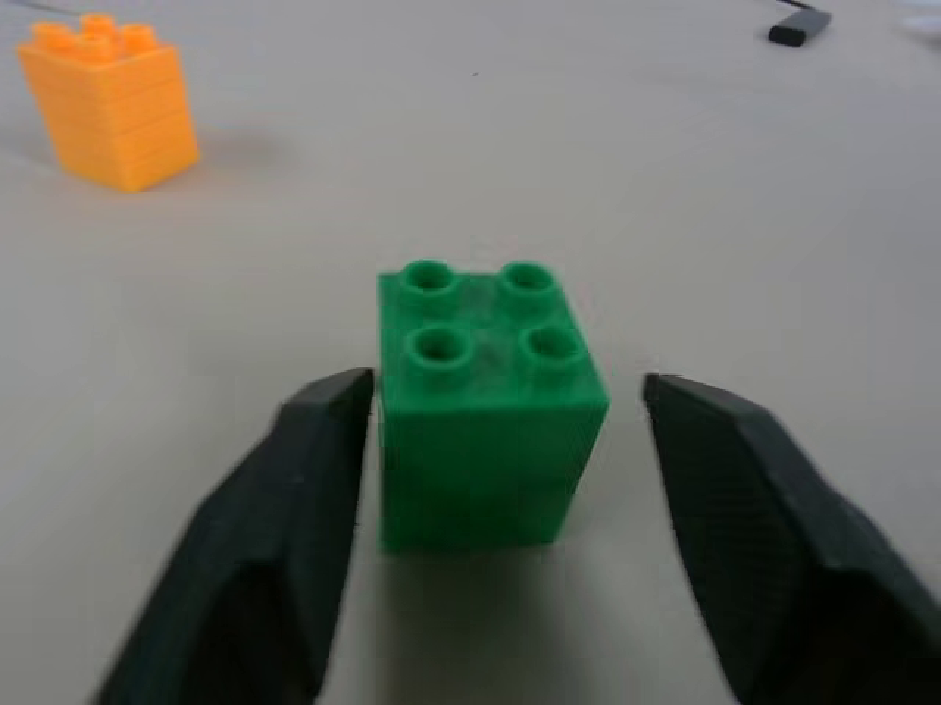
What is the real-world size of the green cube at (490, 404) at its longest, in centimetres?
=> 5.0 centimetres
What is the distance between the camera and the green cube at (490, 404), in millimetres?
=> 82 millimetres
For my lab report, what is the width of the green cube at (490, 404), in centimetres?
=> 3.3 centimetres
